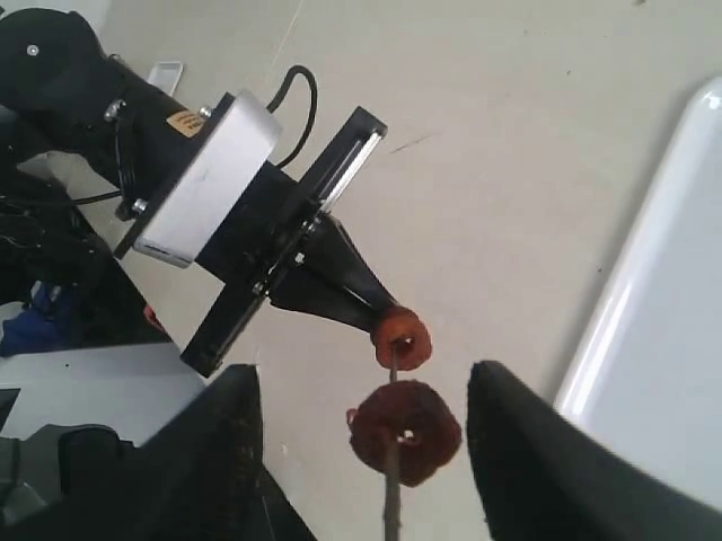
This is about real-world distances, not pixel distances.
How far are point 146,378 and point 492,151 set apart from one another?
4.054 feet

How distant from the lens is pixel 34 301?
1212 millimetres

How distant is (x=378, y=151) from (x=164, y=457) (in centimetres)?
51.9

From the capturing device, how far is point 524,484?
8.6 cm

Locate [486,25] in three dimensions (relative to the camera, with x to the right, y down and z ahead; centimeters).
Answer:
(12.0, -21.0, 52.5)

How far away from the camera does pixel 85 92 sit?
10.68 inches

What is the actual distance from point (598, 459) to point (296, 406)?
48.5cm

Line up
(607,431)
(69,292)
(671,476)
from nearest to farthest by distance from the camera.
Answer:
(671,476)
(607,431)
(69,292)

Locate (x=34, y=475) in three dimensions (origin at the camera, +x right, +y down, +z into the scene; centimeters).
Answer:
(-24.8, 17.3, 42.8)

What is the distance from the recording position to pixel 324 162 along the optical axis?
0.884 ft

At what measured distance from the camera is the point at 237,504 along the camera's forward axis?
10.0cm

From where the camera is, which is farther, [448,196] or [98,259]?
[98,259]

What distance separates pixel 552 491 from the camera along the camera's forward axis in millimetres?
74

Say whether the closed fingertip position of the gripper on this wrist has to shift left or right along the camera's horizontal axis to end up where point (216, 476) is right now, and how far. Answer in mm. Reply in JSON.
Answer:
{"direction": "left", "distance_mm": 24}

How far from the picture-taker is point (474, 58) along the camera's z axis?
0.523m

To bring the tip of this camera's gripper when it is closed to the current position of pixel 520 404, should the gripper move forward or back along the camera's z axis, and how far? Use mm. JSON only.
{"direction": "back", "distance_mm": 25}

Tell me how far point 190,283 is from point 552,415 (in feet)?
2.446

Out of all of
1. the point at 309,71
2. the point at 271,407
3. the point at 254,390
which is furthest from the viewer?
the point at 309,71

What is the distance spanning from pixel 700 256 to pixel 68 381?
1.358 metres

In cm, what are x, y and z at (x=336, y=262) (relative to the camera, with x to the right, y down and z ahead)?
(-1.1, 0.7, 27.1)

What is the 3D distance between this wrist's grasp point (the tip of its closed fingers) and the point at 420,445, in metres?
0.023

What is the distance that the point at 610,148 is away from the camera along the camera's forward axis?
1.289 ft

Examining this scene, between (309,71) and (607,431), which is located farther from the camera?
(309,71)

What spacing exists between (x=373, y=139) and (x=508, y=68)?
27.2cm

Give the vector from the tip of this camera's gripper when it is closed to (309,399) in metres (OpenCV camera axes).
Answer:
(-0.048, 0.110, 0.409)

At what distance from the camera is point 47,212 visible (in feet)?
4.744

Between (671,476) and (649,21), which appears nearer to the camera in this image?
(671,476)
